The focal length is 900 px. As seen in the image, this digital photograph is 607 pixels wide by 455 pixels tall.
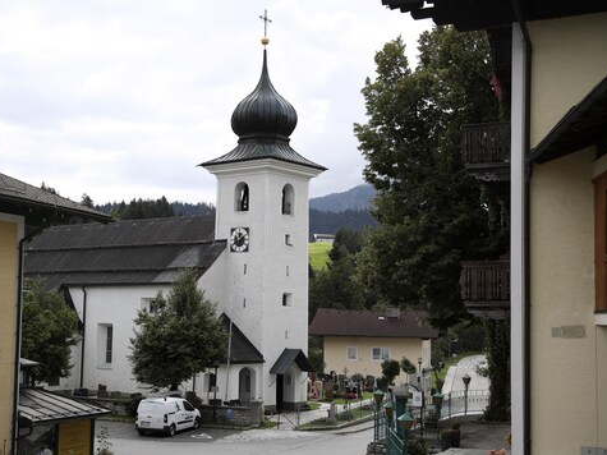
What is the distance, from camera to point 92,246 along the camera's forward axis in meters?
55.4

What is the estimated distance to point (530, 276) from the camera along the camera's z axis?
14274 mm

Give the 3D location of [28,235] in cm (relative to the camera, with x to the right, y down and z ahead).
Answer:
(-605, 18, 1973)

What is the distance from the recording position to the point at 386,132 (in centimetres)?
2947

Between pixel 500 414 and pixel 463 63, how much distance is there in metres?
11.9

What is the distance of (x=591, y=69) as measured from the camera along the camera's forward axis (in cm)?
1432

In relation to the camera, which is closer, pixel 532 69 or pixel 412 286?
pixel 532 69

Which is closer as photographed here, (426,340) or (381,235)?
(381,235)

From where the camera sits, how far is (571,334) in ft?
44.7

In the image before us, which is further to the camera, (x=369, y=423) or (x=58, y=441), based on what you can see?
(x=369, y=423)

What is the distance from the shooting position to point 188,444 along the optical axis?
3436 cm

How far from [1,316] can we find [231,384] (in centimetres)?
2574

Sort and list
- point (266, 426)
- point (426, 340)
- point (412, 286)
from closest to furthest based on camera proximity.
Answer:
point (412, 286)
point (266, 426)
point (426, 340)

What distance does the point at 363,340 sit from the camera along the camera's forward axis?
66.7m

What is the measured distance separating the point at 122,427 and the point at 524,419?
92.5 feet

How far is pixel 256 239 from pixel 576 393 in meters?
34.2

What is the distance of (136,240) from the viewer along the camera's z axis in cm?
5294

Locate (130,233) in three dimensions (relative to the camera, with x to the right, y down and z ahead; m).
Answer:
(-10.44, 0.35, 54.42)

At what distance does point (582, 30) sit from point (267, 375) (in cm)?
3314

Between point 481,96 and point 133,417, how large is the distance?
23407 millimetres

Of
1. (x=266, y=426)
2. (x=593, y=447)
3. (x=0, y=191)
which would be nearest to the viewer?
(x=593, y=447)

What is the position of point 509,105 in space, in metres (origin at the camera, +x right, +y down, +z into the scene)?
(4.90, -2.91, 21.80)

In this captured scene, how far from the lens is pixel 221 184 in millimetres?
49270
